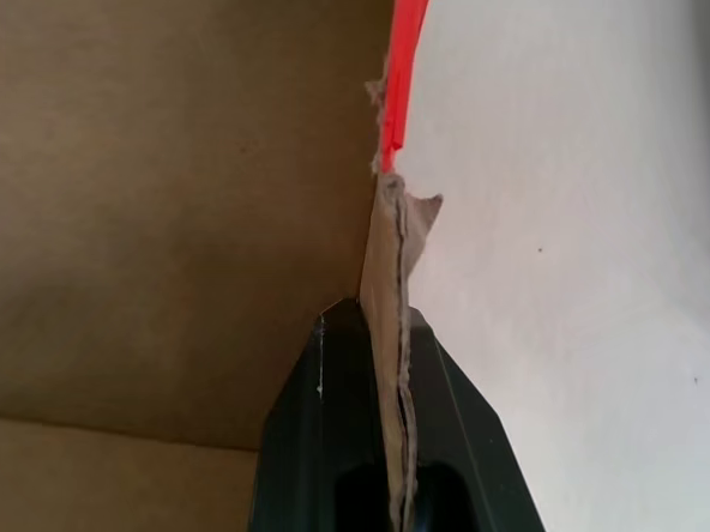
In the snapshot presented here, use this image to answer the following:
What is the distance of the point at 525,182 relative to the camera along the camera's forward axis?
0.459ft

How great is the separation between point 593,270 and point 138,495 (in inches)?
4.99

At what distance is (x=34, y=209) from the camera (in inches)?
4.30

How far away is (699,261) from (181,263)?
13.3 centimetres

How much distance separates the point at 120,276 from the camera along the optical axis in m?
0.108

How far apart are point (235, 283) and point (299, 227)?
0.062ft

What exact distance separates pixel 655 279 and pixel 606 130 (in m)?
0.044

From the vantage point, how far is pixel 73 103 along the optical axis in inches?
4.32

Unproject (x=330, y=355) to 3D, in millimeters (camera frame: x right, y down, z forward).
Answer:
(-4, 13, 70)

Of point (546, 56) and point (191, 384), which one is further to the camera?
point (546, 56)

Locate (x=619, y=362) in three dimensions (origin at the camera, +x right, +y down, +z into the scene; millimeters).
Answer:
(72, 26, 130)

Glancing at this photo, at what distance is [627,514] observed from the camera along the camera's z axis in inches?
4.91

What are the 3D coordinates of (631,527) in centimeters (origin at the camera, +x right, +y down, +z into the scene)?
(7.2, 6.9, 12.4)

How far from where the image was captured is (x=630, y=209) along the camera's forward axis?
0.132m

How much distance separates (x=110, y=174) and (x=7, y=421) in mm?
63

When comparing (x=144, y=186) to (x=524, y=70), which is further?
(x=524, y=70)

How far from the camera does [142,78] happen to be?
0.360 ft

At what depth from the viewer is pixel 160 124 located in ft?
0.362

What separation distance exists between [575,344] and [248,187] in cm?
9.8

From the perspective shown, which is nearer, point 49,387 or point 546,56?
point 49,387

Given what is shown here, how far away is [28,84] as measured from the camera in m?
0.110
